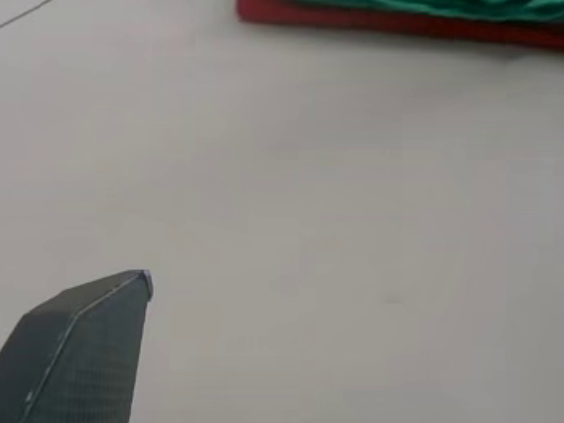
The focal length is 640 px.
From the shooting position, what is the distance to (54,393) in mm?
64

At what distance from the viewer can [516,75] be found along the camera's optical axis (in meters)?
0.33

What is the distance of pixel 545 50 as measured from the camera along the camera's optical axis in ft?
1.17

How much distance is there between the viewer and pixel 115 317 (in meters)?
0.08

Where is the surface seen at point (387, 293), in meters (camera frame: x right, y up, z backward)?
(0.033, -0.026, -0.202)

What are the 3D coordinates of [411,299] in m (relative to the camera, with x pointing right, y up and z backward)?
(0.040, -0.028, -0.199)

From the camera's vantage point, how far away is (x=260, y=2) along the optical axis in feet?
1.30

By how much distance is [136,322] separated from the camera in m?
0.09

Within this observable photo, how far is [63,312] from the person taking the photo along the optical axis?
0.07 metres

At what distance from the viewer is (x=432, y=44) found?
0.37 meters

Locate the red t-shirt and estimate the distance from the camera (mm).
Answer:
[429, 20], 366 mm
